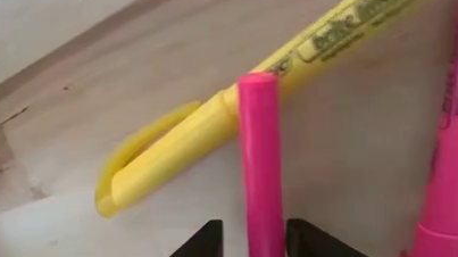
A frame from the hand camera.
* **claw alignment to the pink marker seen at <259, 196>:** 0.2 cm left / 2.0 cm up
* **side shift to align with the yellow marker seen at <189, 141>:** 2.0 cm left
